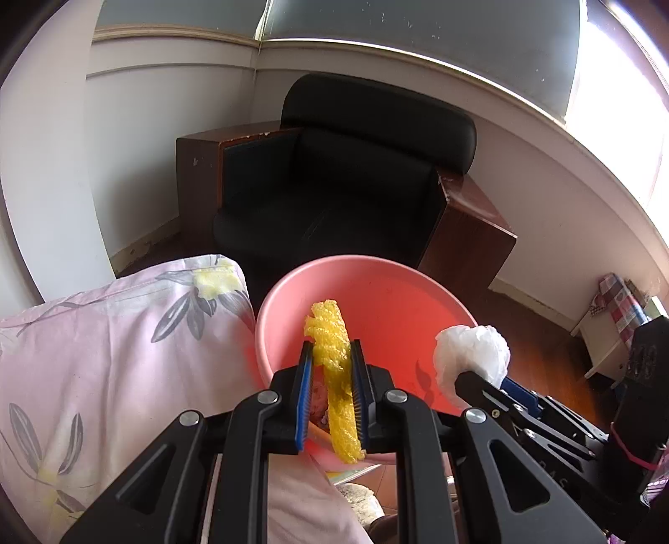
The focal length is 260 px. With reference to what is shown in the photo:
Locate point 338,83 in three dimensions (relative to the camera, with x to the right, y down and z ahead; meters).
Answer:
(0.025, -0.823, 0.825)

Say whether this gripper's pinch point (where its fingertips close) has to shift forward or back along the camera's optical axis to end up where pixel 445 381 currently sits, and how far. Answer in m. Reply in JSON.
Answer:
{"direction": "forward", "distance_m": 0.023}

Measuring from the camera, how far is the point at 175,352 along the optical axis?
7.52 inches

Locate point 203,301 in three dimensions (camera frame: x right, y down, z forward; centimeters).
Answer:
(-12.7, 1.7, 23.0)

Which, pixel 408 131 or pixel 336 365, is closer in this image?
pixel 336 365

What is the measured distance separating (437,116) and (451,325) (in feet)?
2.933

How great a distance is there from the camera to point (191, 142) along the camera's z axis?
0.538m

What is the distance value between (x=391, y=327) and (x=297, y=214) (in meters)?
0.472

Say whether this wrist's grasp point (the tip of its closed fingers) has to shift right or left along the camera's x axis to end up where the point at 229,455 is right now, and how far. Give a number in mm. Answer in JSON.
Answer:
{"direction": "left", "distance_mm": 26}

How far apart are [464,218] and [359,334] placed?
12.47 inches

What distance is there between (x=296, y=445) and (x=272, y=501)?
0.116 m

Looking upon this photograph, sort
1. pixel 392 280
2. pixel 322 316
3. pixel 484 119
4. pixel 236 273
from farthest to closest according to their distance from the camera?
pixel 484 119 → pixel 392 280 → pixel 236 273 → pixel 322 316

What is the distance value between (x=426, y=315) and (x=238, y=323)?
214mm

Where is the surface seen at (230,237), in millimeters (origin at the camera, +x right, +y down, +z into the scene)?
(-265, -119, 626)

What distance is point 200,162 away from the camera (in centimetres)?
56.7

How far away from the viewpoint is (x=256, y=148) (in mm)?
677

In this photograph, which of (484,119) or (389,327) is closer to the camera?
(389,327)

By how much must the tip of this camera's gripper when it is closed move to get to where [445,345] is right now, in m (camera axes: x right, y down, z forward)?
(0.076, 0.007, 0.029)

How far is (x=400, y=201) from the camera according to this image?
883mm

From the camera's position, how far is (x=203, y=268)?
0.257 metres

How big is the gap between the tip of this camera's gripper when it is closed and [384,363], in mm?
262

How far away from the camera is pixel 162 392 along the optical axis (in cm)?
16.3

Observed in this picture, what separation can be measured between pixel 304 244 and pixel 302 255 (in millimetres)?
32

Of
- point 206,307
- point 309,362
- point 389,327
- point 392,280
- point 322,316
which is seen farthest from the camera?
point 389,327

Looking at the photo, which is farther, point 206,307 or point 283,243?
point 283,243

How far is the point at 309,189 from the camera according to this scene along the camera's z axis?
0.856 meters

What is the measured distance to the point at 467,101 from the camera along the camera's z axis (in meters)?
0.774
